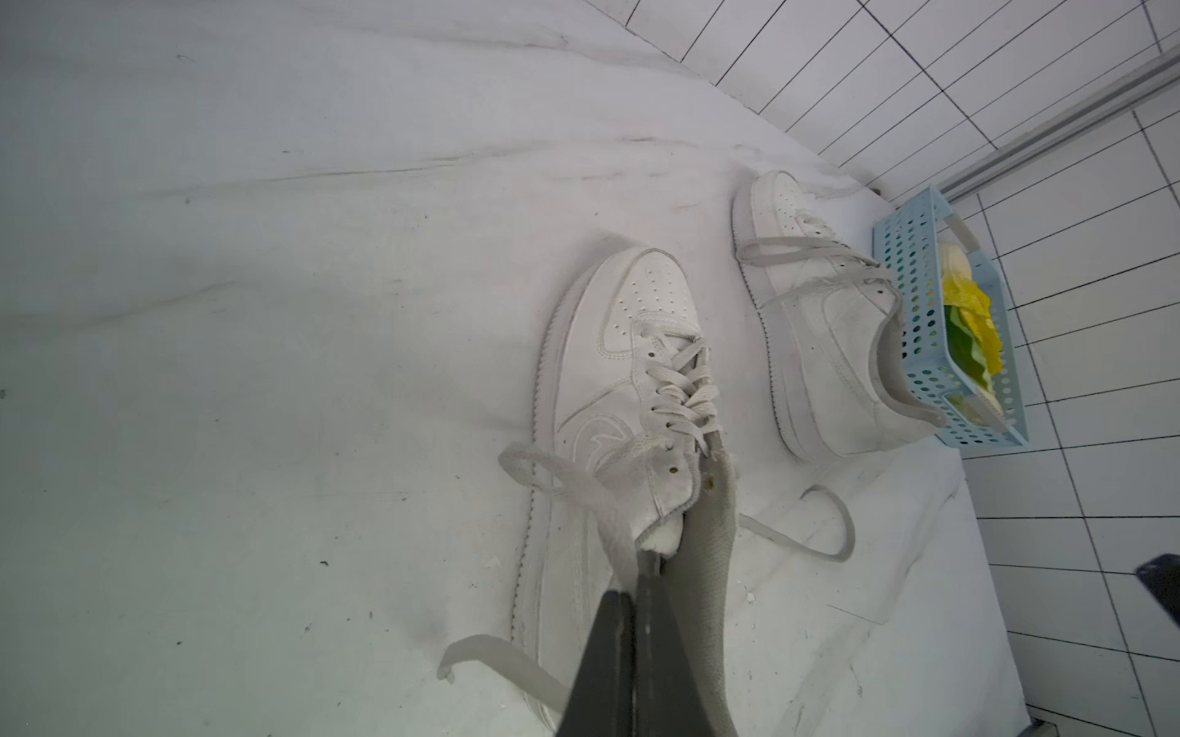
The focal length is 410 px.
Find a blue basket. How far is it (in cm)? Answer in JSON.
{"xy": [940, 385], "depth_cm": 44.8}
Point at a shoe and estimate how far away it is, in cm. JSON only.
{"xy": [829, 300], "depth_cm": 34.1}
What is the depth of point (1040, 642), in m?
0.525
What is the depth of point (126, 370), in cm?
17.1
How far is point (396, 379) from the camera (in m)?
0.225
